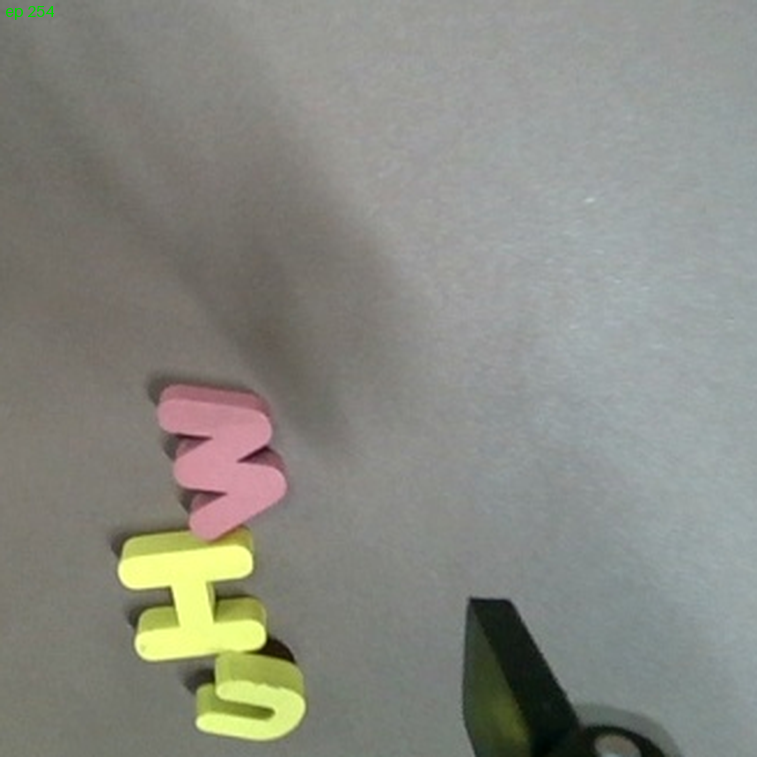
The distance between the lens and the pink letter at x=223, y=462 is 7.7 inches.
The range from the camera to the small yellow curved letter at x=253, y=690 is 8.3 inches.
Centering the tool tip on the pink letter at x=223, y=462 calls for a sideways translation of 0.1 inches to the right.
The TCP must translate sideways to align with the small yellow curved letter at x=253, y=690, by 0.3 inches to the right.
